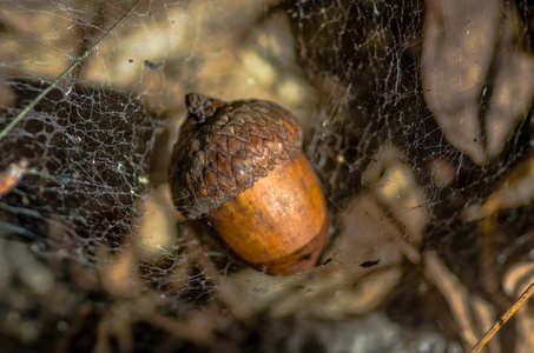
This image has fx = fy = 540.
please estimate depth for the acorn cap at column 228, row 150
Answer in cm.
Around 5.8 centimeters.
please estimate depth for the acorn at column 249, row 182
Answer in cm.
Around 5.8 centimeters.
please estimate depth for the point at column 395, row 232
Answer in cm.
Around 6.6 centimeters.
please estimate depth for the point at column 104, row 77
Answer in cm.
Around 5.6 centimeters.
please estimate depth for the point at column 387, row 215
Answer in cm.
Around 6.5 centimeters.
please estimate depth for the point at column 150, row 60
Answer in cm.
Around 6.4 centimeters.
